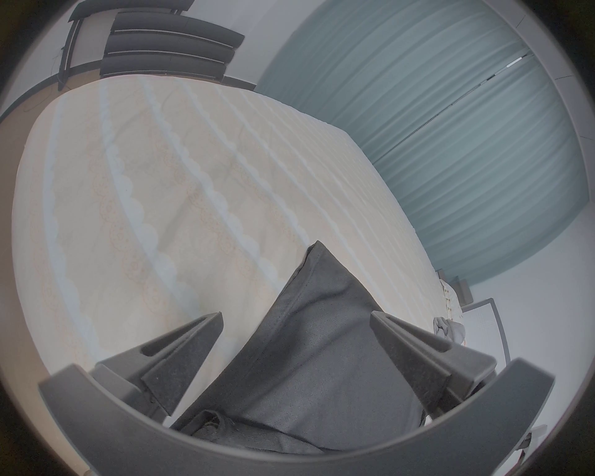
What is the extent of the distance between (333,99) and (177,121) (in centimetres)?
157.6

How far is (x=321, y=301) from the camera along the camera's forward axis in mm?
178

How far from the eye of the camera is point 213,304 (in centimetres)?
11.5

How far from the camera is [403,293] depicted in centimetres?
37.4

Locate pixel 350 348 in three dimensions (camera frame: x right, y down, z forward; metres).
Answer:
(0.068, 0.140, 0.173)

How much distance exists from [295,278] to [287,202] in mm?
110

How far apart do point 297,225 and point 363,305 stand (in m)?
0.154

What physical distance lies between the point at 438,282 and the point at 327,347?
4.492 ft

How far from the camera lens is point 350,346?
0.570 ft

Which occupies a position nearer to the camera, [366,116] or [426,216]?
[366,116]

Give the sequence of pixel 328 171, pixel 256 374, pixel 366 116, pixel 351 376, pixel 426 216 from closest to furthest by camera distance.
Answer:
pixel 256 374, pixel 351 376, pixel 328 171, pixel 366 116, pixel 426 216

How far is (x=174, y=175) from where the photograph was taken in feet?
0.438

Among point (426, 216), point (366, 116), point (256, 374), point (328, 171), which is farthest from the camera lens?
point (426, 216)

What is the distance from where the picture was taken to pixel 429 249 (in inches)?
52.18

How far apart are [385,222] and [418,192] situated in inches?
41.48

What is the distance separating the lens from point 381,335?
0.257ft

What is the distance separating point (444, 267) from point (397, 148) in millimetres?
1295

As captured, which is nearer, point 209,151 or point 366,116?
point 209,151

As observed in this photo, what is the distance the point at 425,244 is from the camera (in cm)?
132.7

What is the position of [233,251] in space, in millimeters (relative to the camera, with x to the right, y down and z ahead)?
(-60, 12, 146)

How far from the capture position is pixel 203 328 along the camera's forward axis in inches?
2.80

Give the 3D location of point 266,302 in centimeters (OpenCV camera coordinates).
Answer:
(-2.9, 6.1, 14.5)

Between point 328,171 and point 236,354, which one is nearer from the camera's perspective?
point 236,354
